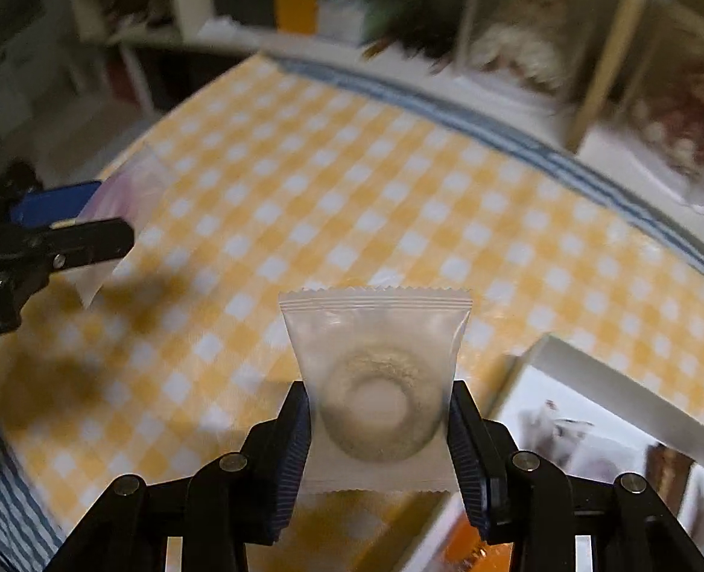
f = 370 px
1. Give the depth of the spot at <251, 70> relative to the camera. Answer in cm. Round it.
Looks like 40 cm.
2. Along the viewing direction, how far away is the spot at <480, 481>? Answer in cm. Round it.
Its depth is about 7 cm.
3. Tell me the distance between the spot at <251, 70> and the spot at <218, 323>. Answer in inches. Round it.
It's about 13 in.
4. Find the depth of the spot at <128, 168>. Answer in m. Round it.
Maybe 0.15 m.
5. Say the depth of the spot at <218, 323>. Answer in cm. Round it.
27 cm.
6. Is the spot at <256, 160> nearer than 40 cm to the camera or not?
Yes.
